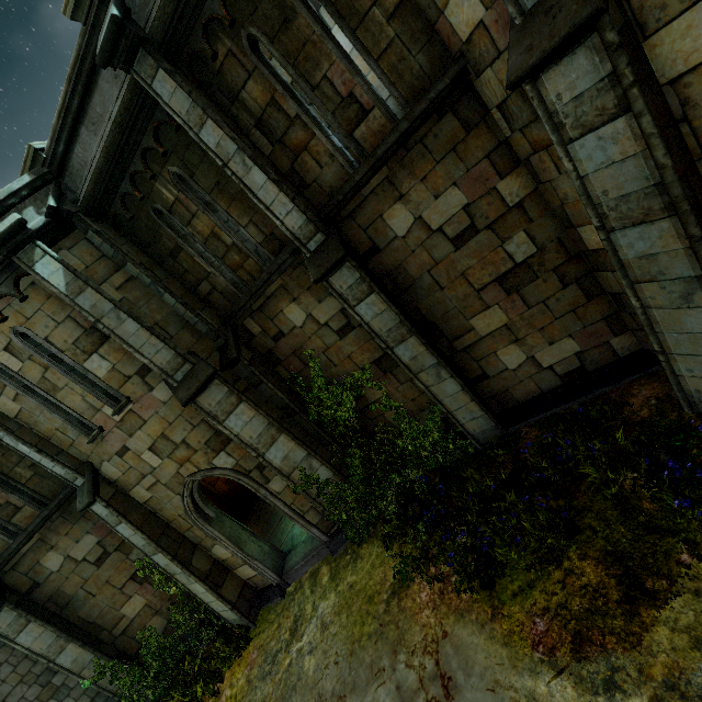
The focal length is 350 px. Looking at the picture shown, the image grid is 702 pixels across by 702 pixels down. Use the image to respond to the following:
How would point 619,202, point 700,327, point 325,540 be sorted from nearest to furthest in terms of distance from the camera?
point 619,202, point 700,327, point 325,540

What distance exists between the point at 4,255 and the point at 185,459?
5382 millimetres

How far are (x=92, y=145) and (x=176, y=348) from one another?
13.6ft

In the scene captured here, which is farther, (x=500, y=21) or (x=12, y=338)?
(x=12, y=338)

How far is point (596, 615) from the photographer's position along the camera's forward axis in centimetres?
443

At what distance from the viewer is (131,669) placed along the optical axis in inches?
379

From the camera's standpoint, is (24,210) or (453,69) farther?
(24,210)

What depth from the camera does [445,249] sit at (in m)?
6.34

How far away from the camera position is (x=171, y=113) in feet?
18.9

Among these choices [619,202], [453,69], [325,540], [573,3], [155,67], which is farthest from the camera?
[325,540]

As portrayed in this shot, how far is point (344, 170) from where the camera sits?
6145mm

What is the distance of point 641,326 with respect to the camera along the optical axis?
5902 mm

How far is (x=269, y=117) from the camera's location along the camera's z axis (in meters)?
5.92

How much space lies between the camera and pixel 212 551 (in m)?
9.39

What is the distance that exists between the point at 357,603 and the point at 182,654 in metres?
6.78

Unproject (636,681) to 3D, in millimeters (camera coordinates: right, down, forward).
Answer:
(3104, 3592, 3812)

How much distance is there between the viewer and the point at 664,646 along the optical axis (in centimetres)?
384

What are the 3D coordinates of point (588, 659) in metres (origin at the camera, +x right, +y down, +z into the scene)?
(2.84, 3.70, 4.20)

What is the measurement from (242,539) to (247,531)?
27cm

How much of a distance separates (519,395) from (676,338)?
10.2 ft

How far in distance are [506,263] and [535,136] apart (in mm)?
1958

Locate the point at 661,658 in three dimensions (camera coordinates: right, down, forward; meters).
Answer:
(3.36, 3.33, 3.79)

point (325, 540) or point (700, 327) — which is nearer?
point (700, 327)
